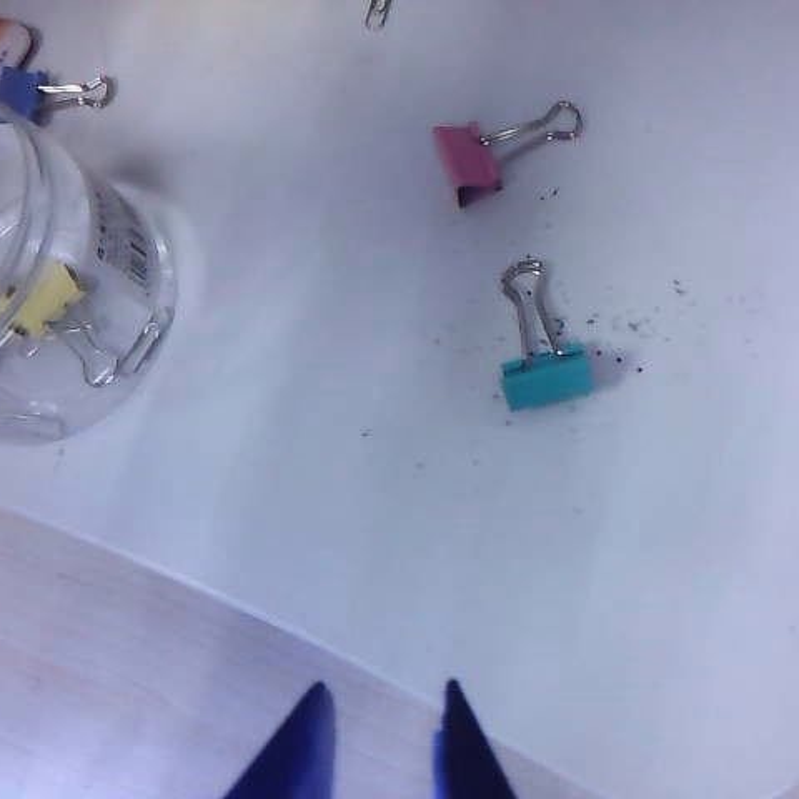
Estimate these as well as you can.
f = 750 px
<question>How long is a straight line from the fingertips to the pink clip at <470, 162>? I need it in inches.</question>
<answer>7.7 inches</answer>
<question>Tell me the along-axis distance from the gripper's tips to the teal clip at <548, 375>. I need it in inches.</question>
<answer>5.1 inches</answer>
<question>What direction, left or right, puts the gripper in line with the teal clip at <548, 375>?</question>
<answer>Right</answer>
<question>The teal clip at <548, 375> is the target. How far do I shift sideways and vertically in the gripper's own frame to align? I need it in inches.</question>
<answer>Right by 1.2 inches and down by 1.1 inches</answer>
